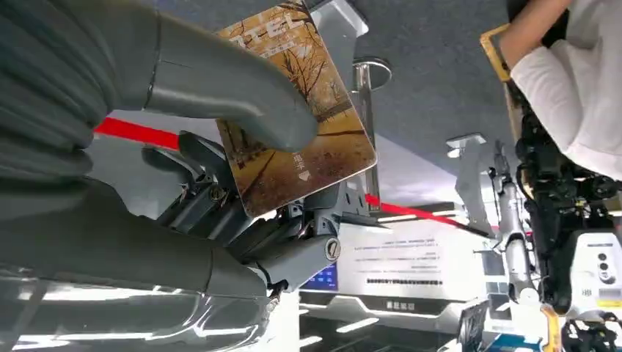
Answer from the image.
| shallower of the point at (584,261) and the point at (485,21) | The point at (584,261). |
| the point at (597,320) camera depth | 137 cm. |
| range to the point at (370,26) | 168 cm. |
| depth gap the point at (361,246) vs the point at (535,219) | 622 cm. |
| the point at (417,314) distance from lens | 666 cm. |
